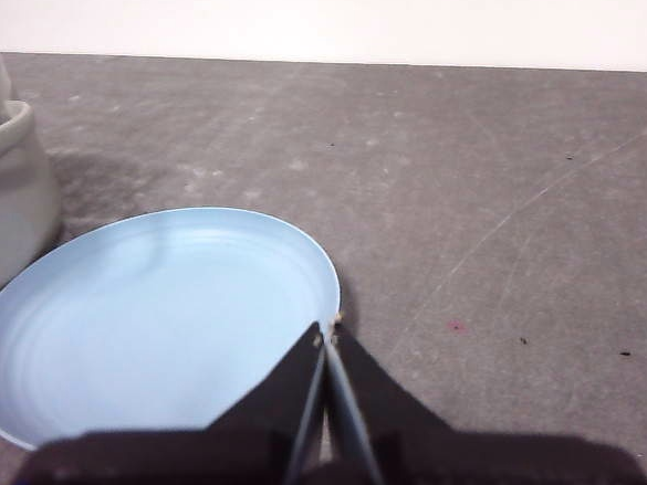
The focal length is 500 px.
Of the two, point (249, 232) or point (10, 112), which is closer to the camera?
point (10, 112)

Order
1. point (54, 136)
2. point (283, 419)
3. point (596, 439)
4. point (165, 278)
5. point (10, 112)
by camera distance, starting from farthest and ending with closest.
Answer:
point (54, 136)
point (165, 278)
point (10, 112)
point (596, 439)
point (283, 419)

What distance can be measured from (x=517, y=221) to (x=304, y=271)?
173mm

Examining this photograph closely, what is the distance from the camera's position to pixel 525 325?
0.293 meters

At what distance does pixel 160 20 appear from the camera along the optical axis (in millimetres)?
781

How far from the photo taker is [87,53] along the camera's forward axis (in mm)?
843

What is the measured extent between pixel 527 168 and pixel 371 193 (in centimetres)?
14.6

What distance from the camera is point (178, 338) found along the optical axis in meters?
0.293

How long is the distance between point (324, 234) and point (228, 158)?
6.57 inches

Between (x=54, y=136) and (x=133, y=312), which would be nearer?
(x=133, y=312)

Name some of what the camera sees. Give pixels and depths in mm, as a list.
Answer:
- blue plate (152,318): 308 mm

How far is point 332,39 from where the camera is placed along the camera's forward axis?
2.414 feet

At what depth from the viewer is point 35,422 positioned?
0.244 m

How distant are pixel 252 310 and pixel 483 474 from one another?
0.264m

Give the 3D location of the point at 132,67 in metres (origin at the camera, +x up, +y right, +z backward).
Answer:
(0.267, -0.291, -0.762)

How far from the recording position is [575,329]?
28.9cm

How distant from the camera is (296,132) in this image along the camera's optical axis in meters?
0.540

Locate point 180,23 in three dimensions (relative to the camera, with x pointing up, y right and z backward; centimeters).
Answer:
(34.1, -22.2, -77.7)
